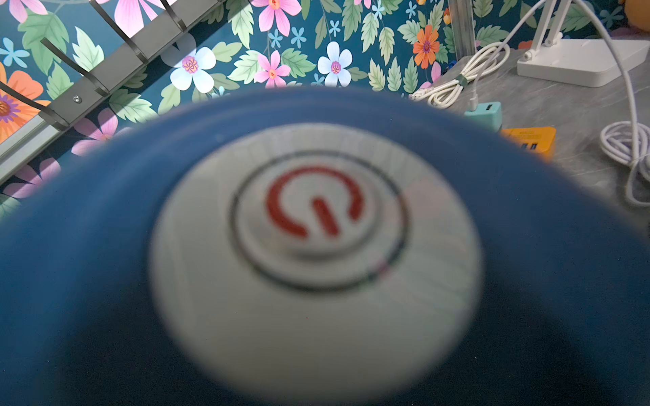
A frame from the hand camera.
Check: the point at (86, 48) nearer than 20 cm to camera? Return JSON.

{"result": false}

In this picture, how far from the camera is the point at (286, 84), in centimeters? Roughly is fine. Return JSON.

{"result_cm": 47}

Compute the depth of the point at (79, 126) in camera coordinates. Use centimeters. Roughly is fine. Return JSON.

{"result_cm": 36}

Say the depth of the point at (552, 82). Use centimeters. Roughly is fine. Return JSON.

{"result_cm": 39}

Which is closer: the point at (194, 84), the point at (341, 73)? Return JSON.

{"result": "point at (194, 84)"}

